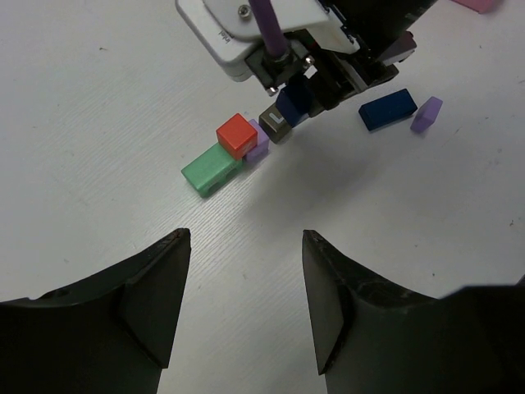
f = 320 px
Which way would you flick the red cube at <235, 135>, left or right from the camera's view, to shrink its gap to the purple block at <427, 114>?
right
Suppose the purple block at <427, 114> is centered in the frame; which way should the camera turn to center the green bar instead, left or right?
left
